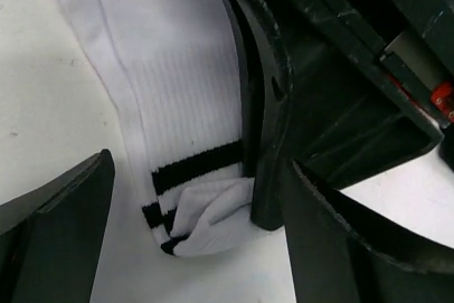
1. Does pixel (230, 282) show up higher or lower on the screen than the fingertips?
lower
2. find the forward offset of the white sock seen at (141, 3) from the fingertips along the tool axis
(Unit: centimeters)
7.7
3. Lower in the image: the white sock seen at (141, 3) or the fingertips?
the fingertips
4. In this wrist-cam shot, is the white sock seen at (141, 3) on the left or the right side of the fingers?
left
